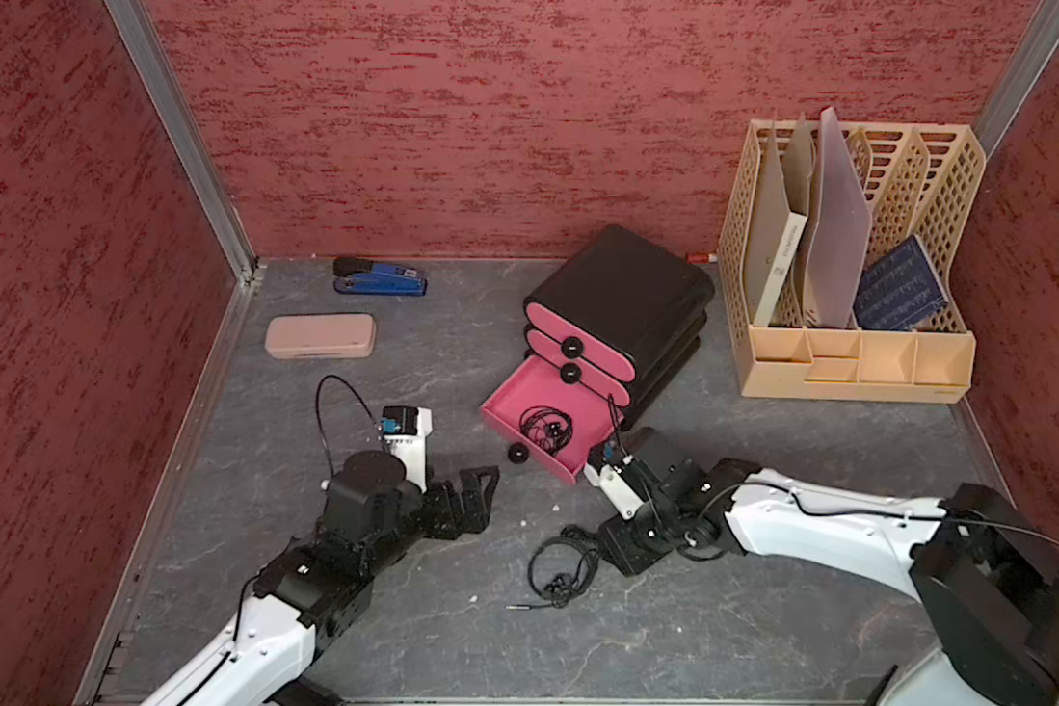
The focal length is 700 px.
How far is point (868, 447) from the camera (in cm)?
100.8
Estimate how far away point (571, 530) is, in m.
0.912
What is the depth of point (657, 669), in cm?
81.9
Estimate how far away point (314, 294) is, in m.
1.190
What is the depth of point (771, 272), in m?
0.946
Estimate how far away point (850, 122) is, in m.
1.048
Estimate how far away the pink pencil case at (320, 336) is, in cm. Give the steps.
Real size ≈ 17.3 cm
Opposite edges: (265, 336), (374, 336)
Apparent size = 374 − 265 = 109 px
Depth = focal length × real size ÷ apparent size = 700 × 17.3 ÷ 109 = 111.1 cm
